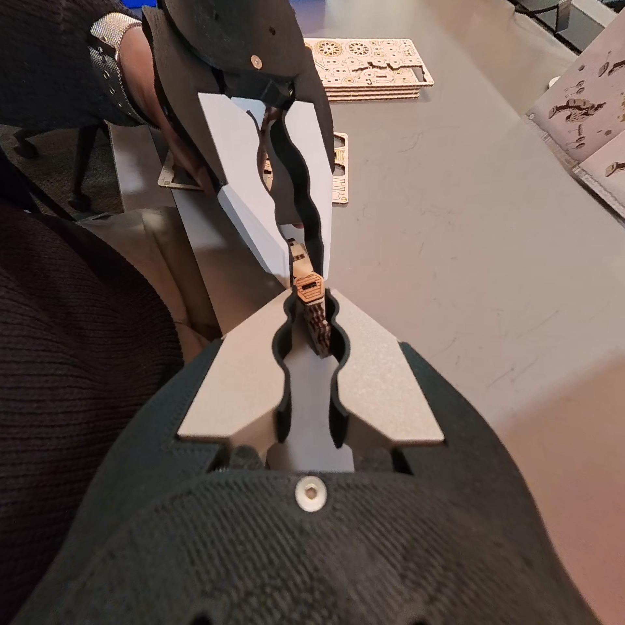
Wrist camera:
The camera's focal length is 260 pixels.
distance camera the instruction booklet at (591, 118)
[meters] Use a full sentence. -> The range from the camera to the instruction booklet at (591, 118) is 0.262 m.
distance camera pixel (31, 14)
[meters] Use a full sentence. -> The range from the camera to pixel (31, 14) is 0.158 m.
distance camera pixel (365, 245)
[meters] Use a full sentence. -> The range from the camera to pixel (365, 245) is 0.223 m.
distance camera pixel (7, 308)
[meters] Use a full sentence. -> The range from the camera to pixel (7, 308) is 0.128 m.
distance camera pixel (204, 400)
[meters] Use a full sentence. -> The range from the camera to pixel (204, 400) is 0.072 m.
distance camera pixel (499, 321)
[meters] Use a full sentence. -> The range from the camera to pixel (499, 321) is 0.207 m.
